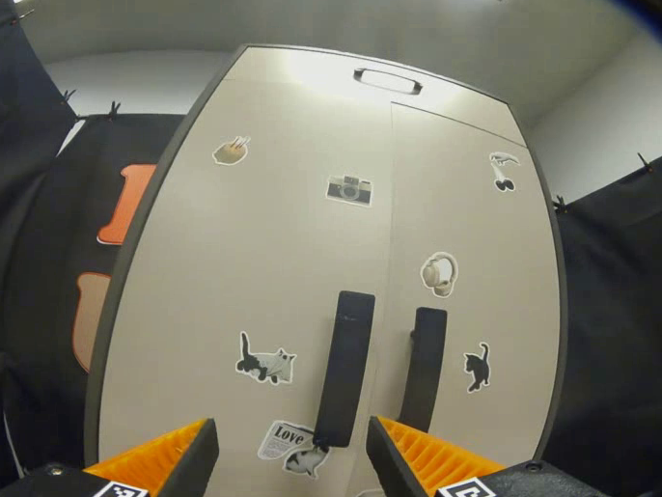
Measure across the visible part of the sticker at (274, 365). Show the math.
True size: about 5.1 cm
Endpoints: (240, 351), (293, 374)
Apparent size = sqrt((293 - 240)^2 + (374 - 351)^2) = 58 px
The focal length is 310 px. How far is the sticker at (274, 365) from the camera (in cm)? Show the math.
Depth = focal length * true size / apparent size = 310 * 5.1 / 58 = 27.3 cm
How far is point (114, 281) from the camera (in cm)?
28.3
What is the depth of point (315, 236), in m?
0.299
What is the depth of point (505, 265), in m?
0.294
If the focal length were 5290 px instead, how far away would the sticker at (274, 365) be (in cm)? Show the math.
Depth = focal length * true size / apparent size = 5290 * 5.1 / 58 = 465.2 cm
